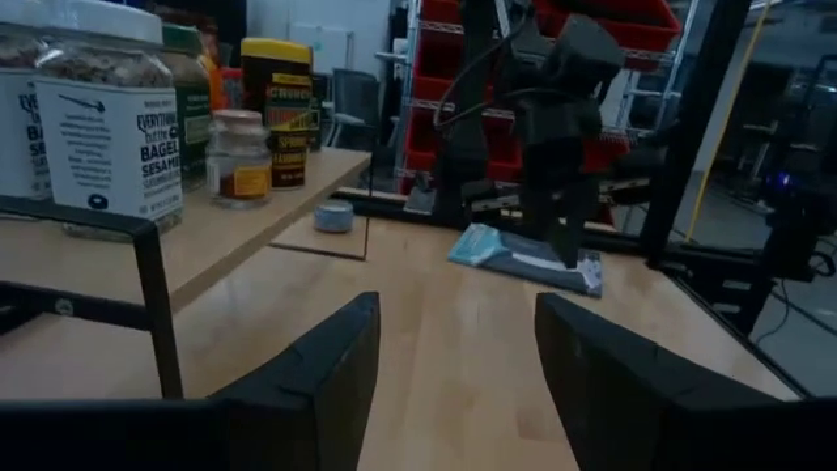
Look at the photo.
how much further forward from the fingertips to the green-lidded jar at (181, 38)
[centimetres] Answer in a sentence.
Moving straight along its axis, the tool tip reaches the level of the green-lidded jar at (181, 38) after 20.0 centimetres.
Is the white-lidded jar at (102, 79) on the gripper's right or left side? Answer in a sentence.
To center on the white-lidded jar at (102, 79), the arm must translate left.
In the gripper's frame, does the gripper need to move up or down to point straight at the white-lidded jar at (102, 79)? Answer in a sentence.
For pointing at the white-lidded jar at (102, 79), the required vertical shift in gripper coordinates is up.
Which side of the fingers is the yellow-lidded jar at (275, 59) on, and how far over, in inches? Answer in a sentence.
The sideways correction needed to align the end effector with the yellow-lidded jar at (275, 59) is 4.5 inches left.
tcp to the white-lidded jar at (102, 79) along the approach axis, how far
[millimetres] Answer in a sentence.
Counting only the direction the gripper points, the white-lidded jar at (102, 79) is ahead of the jaw tips by 97 millimetres.
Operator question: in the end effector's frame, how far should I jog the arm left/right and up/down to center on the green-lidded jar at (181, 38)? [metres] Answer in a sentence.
The sideways and vertical offset from the gripper's axis to the green-lidded jar at (181, 38) is 0.166 metres left and 0.085 metres up.
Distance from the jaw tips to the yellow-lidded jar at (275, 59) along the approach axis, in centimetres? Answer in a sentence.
Looking down the gripper's axis, the fingertips are behind the yellow-lidded jar at (275, 59) by 22.2 centimetres.
